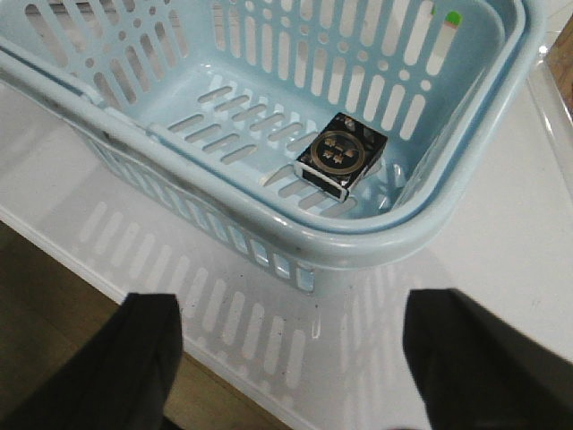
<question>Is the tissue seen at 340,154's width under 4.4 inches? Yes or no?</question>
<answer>Yes</answer>
